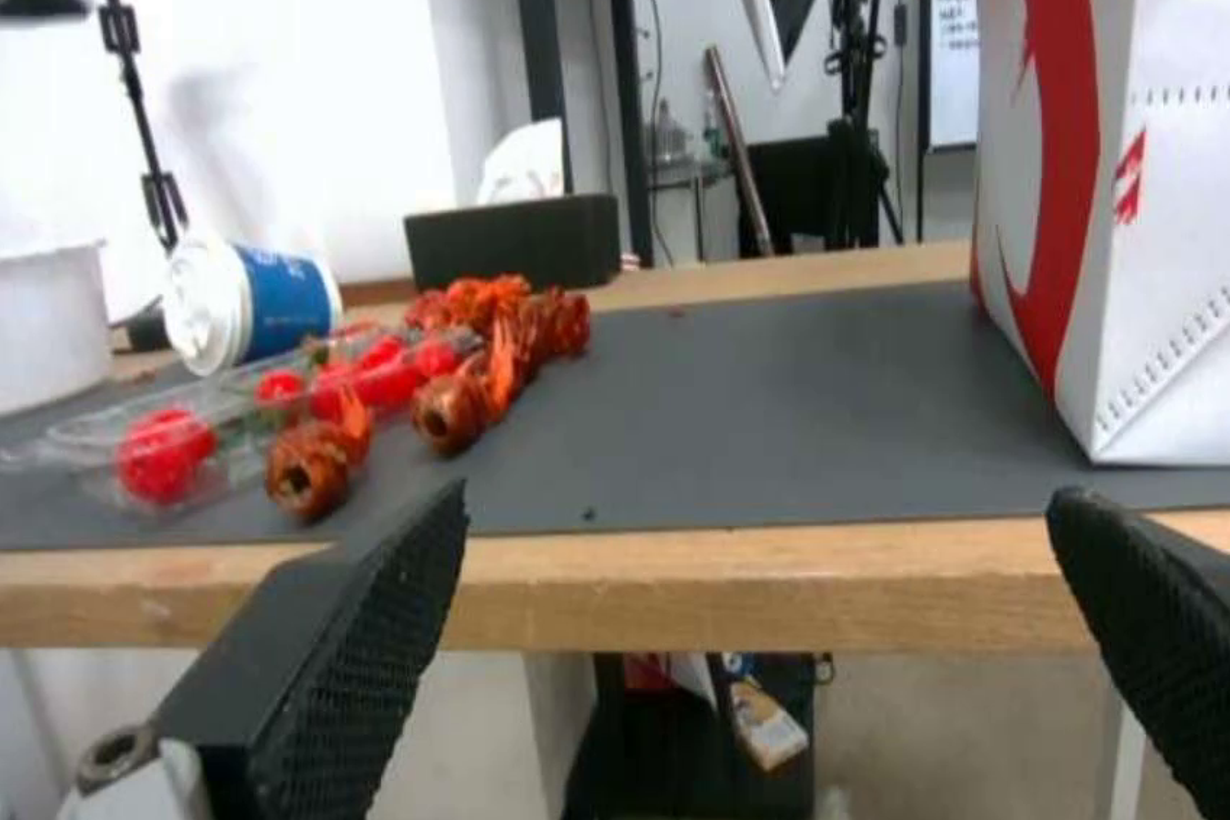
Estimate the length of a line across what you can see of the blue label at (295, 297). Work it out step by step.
Real size ≈ 7.2 cm
Opposite edges: (251, 302), (327, 294)
Size in the image = √((327 - 251)² + (302 - 294)²) = 76 px
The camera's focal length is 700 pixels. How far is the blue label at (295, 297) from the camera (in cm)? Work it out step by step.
Distance = focal length · real size / size in the image = 700 · 7.2 / 76 = 66.3 cm
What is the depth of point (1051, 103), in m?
0.297
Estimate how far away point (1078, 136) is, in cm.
27.1
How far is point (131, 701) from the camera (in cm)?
125.8
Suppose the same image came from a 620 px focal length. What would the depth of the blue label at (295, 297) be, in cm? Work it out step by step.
Distance = focal length · real size / size in the image = 620 · 7.2 / 76 = 58.7 cm
